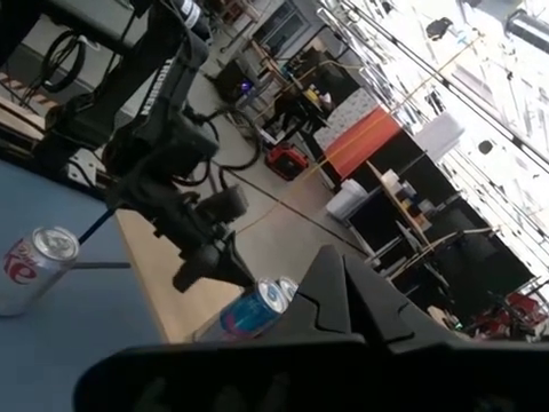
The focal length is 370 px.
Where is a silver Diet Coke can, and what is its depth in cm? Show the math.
Pixel: (40, 256)
Opposite edges: (9, 250), (46, 289)
Size in the image = sqrt((46 - 9)**2 + (289 - 250)**2) = 54 px
Physical size ~ 6.2 cm
Depth = focal length * physical size / size in the image = 370 * 6.2 / 54 = 42.5 cm
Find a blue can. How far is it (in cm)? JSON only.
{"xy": [254, 310], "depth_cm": 45.6}
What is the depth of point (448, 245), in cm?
319.3
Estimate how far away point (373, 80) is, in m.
5.368
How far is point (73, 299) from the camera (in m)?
0.558
